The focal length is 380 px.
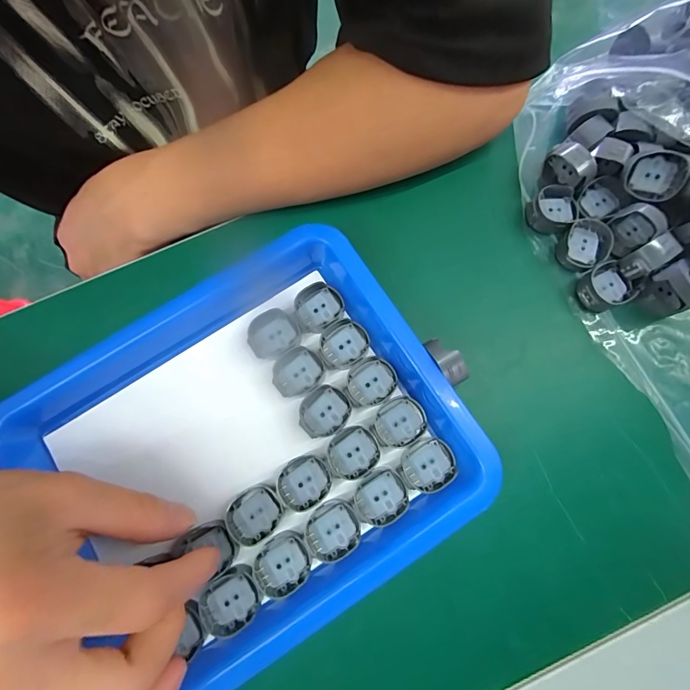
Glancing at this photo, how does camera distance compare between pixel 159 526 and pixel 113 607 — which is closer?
pixel 113 607

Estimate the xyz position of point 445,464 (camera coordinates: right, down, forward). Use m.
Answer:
(0.053, 0.063, 0.200)

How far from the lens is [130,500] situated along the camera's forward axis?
0.171m

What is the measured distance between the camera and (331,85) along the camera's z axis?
196 millimetres

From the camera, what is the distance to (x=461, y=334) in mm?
231

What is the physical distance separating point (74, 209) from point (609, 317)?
0.351 m

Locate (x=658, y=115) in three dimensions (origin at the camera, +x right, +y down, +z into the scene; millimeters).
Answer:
(179, -131, 219)

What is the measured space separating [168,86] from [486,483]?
11.20 inches

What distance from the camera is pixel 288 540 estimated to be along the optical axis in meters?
0.195

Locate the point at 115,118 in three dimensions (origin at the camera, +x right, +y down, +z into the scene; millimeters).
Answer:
(-141, -139, 235)

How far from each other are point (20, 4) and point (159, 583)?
0.827ft

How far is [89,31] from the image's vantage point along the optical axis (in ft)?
0.634

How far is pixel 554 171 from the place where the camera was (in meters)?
0.240

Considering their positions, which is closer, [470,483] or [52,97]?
[470,483]

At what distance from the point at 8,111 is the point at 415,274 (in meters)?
0.346

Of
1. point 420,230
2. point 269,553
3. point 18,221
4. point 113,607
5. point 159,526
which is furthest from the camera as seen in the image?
point 18,221

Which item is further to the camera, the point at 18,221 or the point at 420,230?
the point at 18,221

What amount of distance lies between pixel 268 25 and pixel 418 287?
180 millimetres

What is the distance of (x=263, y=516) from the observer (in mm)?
198

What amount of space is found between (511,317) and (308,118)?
6.25 inches

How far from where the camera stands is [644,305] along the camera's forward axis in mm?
223

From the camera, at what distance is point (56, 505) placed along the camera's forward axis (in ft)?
0.488

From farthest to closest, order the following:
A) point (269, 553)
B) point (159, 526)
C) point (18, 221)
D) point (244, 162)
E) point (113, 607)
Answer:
point (18, 221)
point (244, 162)
point (269, 553)
point (159, 526)
point (113, 607)
